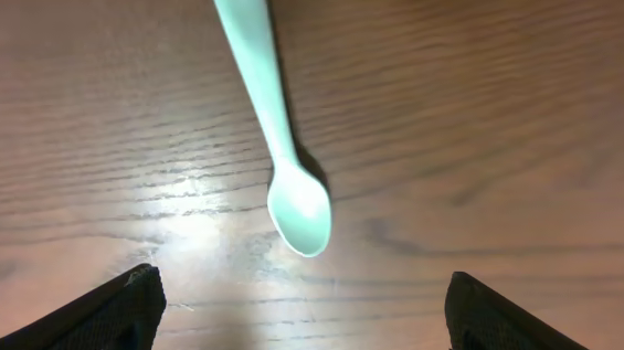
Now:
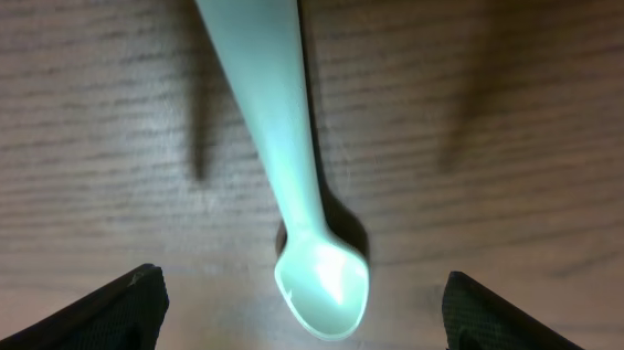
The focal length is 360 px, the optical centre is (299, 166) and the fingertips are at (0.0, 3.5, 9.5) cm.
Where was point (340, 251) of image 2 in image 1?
[307, 179]
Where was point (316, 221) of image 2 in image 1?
[291, 153]
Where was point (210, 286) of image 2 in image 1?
[217, 226]
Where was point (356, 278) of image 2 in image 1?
[321, 200]
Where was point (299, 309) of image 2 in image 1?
[285, 233]
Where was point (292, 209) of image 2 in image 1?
[275, 142]
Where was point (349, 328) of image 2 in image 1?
[320, 247]
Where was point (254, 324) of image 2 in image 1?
[252, 263]
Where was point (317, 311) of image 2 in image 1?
[297, 235]
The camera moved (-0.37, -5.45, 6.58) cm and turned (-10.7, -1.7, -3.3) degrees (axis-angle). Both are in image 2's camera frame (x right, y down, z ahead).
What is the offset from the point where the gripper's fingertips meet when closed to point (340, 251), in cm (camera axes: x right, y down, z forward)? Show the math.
Same point in image 1: (307, 179)
Lens distortion: small
With the camera's turn undone = (307, 179) rotated by (10.7, 1.7, 3.3) degrees = (319, 112)
Parallax in y = 112 − 251 = -139 px
Pixels from centre = 112 − 166 = -54 px
Depth = (focal length × move down − pixels from centre × move ahead) / parallax = (360 × (-5.45) − (-54) × 6.58) / (-139) = (-1962 − (-355.32)) / (-139) = -1606.68 / (-139) = 11.6 cm
Right of the camera = (x − centre x) × depth / focal length = (340 − 299) × 11.6 / 360 = 1.3 cm
Down from the camera = (y − centre y) × depth / focal length = (251 − 166) × 11.6 / 360 = 2.7 cm
Offset = (right, down, depth) − fingertips = (1.3, 2.7, 11.6) − (0.0, 3.5, 9.5) = (1.3, -0.8, 2.1) cm
If I closed now, would that point be between the fingertips? no
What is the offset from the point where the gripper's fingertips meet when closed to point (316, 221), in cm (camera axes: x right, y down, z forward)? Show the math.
Same point in image 1: (291, 153)
Lens distortion: small
With the camera's turn undone = (291, 153) rotated by (10.7, 1.7, 3.3) degrees = (304, 84)
Parallax in y = 84 − 221 = -137 px
Pixels from centre = 84 − 166 = -82 px
Depth = (focal length × move down − pixels from centre × move ahead) / parallax = (360 × (-5.45) − (-82) × 6.58) / (-137) = (-1962 − (-539.56)) / (-137) = -1422.44 / (-137) = 10.4 cm
Right of the camera = (x − centre x) × depth / focal length = (316 − 299) × 10.4 / 360 = 0.5 cm
Down from the camera = (y − centre y) × depth / focal length = (221 − 166) × 10.4 / 360 = 1.6 cm
Offset = (right, down, depth) − fingertips = (0.5, 1.6, 10.4) − (0.0, 3.5, 9.5) = (0.5, -1.9, 0.9) cm
If I closed now, would that point be between the fingertips? no
